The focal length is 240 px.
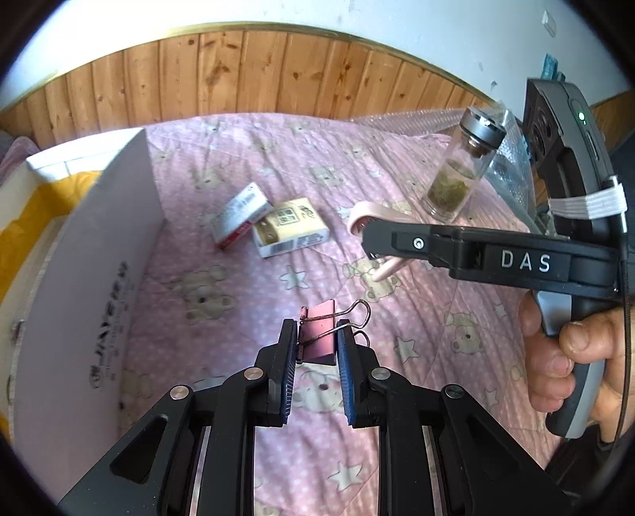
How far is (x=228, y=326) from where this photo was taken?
7.71 inches

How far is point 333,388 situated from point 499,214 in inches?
20.59

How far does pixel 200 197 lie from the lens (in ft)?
0.930

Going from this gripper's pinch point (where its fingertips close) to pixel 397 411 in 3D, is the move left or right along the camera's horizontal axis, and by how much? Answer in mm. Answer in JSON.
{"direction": "right", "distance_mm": 24}

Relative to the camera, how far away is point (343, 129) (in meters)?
0.496

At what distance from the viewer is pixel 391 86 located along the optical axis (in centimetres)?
46.8

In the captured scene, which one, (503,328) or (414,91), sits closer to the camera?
(503,328)

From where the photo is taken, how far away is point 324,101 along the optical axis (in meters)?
0.487

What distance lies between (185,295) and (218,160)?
23.9 cm

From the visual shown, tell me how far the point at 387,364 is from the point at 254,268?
0.155 metres

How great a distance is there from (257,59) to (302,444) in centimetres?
61.3

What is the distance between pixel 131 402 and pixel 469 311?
361 mm

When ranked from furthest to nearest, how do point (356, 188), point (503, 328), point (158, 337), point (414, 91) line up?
1. point (414, 91)
2. point (356, 188)
3. point (503, 328)
4. point (158, 337)

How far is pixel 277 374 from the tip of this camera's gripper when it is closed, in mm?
56

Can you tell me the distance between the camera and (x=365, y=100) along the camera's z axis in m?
0.496

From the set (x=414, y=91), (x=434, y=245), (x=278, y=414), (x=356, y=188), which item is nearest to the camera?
(x=278, y=414)

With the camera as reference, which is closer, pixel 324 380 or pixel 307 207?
pixel 324 380

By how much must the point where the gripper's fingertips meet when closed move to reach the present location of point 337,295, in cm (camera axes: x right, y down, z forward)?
(2.2, -0.4, 10.5)

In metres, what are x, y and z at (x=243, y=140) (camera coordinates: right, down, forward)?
(-0.128, -0.221, 0.389)

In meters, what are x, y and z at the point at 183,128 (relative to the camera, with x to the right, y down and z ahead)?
(-0.267, -0.275, 0.395)

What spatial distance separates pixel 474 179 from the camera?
0.984ft

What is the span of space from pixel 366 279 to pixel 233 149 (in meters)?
0.307

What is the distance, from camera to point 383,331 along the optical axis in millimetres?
219

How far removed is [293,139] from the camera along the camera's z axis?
0.424 metres

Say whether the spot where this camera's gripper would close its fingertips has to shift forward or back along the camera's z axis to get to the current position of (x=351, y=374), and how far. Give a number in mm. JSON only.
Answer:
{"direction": "back", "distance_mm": 53}

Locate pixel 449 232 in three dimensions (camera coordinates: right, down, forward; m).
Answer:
(0.060, -0.014, 0.097)
